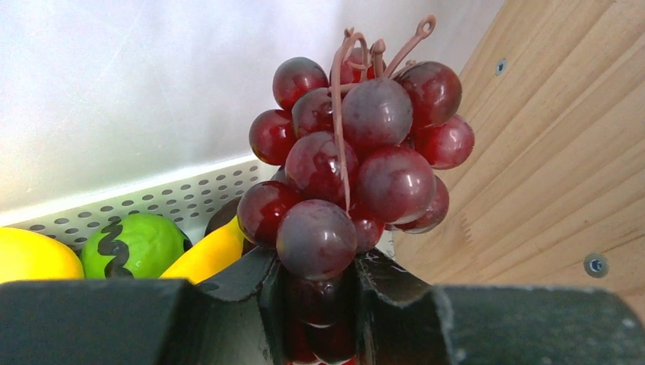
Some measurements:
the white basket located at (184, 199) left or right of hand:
Left
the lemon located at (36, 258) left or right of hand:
Left
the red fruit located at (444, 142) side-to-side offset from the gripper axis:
Right by 0.04 m
